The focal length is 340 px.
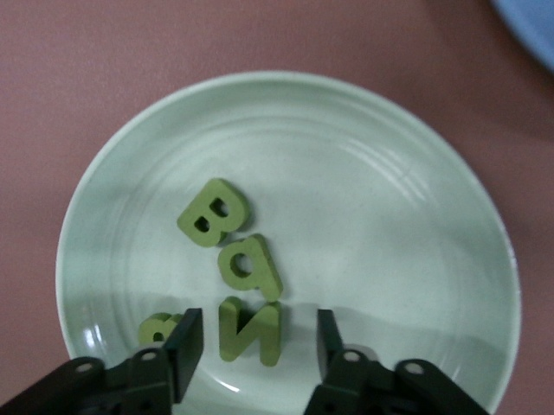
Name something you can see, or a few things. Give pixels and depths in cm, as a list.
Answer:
- plate [389,242]: 14.9 cm

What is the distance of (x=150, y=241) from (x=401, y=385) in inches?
5.00

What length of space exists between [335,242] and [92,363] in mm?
104

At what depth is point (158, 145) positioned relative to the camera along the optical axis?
0.491 feet

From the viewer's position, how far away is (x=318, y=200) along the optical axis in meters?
0.152

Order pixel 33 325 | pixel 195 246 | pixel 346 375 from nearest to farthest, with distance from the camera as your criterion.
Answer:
pixel 346 375
pixel 195 246
pixel 33 325

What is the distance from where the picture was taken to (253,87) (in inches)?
5.13

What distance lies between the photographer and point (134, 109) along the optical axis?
164mm

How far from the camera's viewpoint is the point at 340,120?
13.6 centimetres

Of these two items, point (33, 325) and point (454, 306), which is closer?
point (454, 306)

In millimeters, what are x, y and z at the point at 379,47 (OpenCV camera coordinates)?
(43, -70, 143)

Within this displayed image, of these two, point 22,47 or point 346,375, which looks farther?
point 22,47

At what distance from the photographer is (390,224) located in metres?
0.147

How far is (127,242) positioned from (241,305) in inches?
2.57

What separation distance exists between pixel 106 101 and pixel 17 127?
0.177 feet

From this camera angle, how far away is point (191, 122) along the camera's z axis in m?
0.145

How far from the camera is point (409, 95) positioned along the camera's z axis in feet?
0.472

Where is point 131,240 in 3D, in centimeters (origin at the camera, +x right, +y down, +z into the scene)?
(-7.4, 1.5, 16.7)
